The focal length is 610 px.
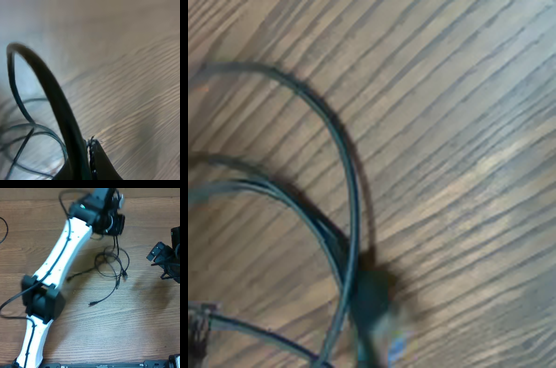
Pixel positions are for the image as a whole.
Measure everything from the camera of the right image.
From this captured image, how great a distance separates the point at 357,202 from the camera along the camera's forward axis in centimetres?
28.1

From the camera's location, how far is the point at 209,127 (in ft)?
1.027

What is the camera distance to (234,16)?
11.61 inches

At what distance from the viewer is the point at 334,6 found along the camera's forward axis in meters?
0.269

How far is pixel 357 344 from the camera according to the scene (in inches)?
11.63

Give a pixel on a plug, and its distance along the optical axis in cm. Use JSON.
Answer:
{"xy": [370, 307], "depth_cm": 28.8}

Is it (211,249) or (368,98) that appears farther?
(211,249)

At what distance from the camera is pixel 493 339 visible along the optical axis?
0.261 metres

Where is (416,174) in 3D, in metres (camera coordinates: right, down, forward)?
(0.020, -0.004, 0.265)

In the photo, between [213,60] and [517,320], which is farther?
[213,60]

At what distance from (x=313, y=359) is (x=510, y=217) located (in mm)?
123

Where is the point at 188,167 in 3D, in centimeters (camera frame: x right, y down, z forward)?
(-8.7, -0.9, 32.4)

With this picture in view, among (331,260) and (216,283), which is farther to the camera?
(216,283)

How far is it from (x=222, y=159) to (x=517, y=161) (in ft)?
0.483

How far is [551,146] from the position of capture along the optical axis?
234 mm

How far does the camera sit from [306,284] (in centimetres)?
30.3

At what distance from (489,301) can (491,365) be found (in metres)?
0.028

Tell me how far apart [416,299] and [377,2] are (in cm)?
13.1
